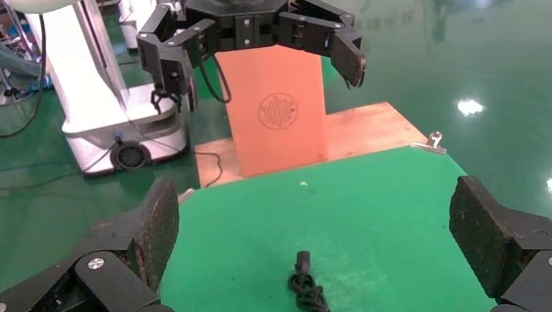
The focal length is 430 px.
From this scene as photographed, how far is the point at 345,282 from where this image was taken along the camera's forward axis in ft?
2.067

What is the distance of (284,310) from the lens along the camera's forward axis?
0.598 m

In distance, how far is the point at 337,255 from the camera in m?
0.677

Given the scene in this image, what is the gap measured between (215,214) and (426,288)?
1.270ft

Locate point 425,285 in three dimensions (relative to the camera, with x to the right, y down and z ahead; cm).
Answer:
(21.9, 18.9, 61.2)

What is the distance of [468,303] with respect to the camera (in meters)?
0.578

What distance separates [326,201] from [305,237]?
0.329ft

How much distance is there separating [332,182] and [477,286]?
1.072 ft

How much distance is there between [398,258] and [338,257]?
9.3 centimetres

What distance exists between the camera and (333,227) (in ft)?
2.392

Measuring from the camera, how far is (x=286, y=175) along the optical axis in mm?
873

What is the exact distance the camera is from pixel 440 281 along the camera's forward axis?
614 mm

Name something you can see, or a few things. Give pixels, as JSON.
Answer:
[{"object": "data cable", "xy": [317, 306]}]

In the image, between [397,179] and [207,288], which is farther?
[397,179]

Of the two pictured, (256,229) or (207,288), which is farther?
(256,229)

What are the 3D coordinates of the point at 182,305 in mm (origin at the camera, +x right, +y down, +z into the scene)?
(-137, 219, 623)

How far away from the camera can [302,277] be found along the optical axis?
2.034ft

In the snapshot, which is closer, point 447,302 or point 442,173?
point 447,302
